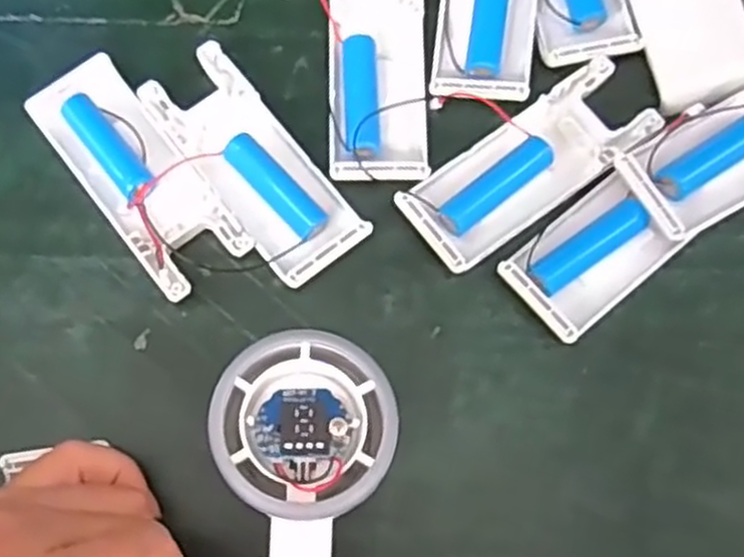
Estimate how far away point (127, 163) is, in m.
0.304
